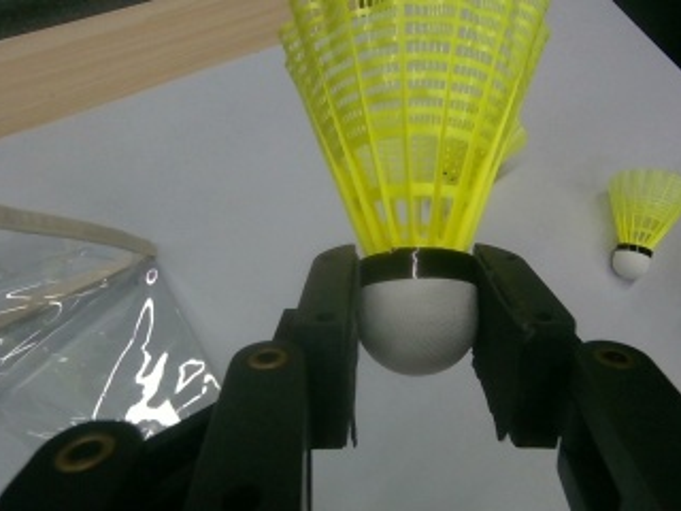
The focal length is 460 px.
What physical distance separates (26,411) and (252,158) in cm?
20.4

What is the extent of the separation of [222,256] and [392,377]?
13.7cm

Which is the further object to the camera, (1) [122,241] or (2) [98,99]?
(2) [98,99]

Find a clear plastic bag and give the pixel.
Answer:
(24, 309)

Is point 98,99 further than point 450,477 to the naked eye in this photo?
Yes

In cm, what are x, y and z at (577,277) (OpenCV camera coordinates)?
(18.8, 1.8, 35.3)

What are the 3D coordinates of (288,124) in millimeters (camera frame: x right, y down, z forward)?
(-39, -100, 357)

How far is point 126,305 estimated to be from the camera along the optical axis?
287 millimetres

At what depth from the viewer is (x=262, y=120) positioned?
1.163 feet

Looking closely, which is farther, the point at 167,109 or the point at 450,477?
the point at 167,109

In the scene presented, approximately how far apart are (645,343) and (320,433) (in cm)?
35.8

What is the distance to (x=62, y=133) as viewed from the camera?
322mm

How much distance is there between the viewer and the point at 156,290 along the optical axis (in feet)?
0.968

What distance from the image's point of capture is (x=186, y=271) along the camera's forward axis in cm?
30.3

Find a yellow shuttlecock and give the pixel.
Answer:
(420,150)

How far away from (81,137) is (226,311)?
0.157 m

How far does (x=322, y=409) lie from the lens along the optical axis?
7.7 cm

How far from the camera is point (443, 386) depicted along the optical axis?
0.995 ft

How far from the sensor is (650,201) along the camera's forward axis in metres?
0.339
